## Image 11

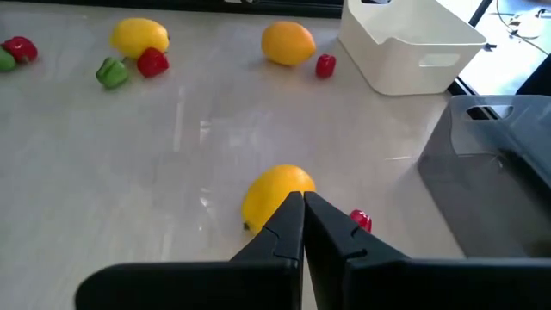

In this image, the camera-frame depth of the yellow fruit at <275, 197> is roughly 8.4 inches.
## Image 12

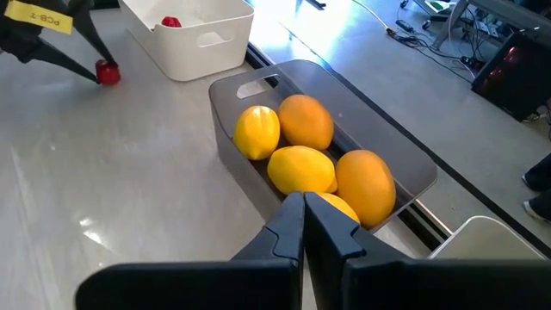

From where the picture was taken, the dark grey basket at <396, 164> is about 10.8 inches away.
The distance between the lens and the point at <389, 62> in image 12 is 94.5 inches.
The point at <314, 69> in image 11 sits 16.3 inches from the camera.
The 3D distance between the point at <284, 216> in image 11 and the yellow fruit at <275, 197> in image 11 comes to 5.2 inches.
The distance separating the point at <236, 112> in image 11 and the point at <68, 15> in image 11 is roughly 13.7 inches.
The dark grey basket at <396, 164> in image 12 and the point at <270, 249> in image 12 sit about 9.6 inches from each other.
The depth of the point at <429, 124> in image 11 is 14.2 inches.
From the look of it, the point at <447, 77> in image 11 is 15.0 inches from the camera.
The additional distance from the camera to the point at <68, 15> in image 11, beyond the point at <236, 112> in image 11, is 4.2 inches.
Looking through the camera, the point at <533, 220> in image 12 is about 59.2 inches away.
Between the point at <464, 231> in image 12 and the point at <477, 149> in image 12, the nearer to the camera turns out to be the point at <464, 231> in image 12.
